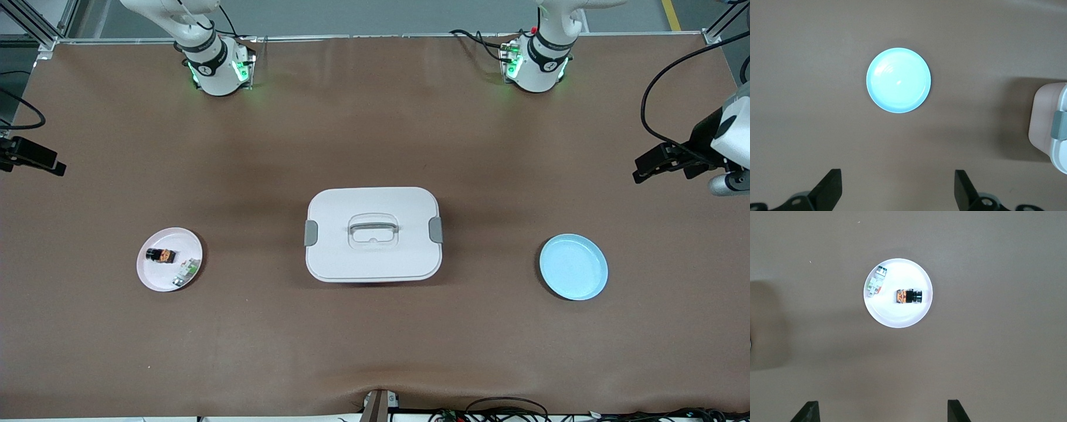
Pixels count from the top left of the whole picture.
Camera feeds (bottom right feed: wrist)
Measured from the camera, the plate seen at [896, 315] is 60.7 centimeters away.
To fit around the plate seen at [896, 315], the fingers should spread 18.5 centimeters.
